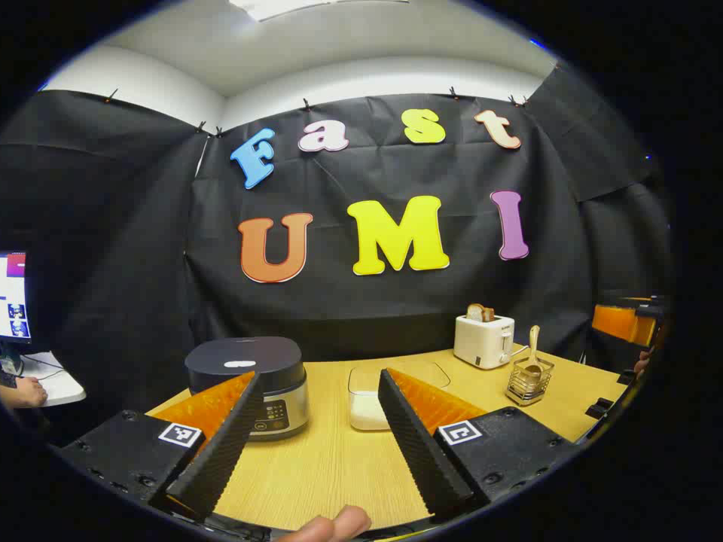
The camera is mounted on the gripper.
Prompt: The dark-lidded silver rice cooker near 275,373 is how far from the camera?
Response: about 277 mm

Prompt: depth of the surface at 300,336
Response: about 784 mm

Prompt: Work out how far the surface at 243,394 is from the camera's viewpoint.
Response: about 104 mm

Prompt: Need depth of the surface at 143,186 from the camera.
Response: about 619 mm

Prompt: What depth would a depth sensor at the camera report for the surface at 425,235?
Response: about 761 mm

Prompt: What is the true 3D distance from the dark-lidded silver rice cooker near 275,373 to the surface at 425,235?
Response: about 650 mm

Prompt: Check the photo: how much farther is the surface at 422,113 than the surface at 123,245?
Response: about 240 mm

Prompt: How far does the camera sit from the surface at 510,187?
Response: about 715 mm

